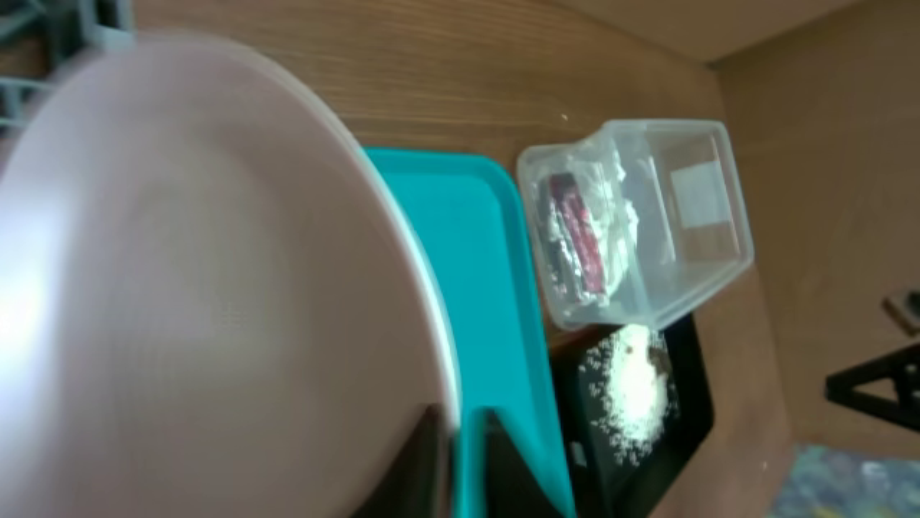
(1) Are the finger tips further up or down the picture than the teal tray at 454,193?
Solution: down
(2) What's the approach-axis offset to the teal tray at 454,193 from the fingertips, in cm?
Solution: 31.4
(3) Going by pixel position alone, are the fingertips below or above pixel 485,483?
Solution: above
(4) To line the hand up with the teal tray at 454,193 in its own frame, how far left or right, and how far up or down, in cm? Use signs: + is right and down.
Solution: -0.6, 5.3
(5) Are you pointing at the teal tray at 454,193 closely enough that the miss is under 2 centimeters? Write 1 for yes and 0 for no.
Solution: 0
